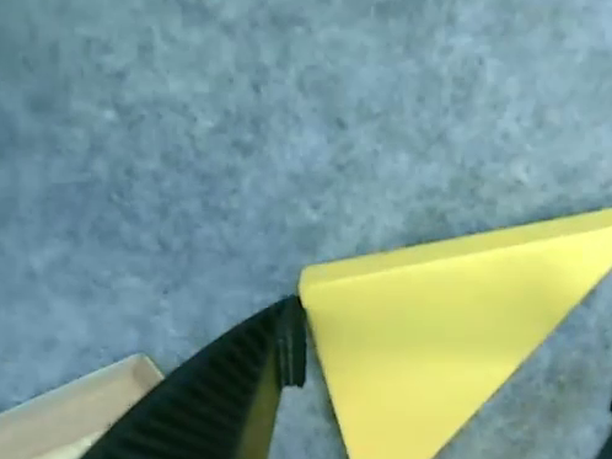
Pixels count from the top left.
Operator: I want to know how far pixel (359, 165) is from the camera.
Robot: 4.3 inches
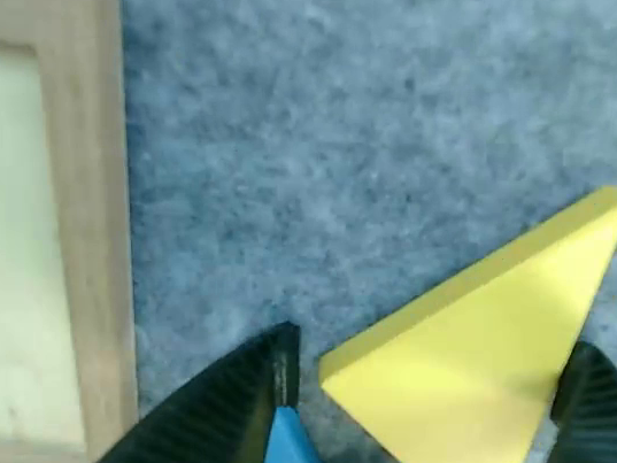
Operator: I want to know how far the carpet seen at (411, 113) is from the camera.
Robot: 3.5 inches
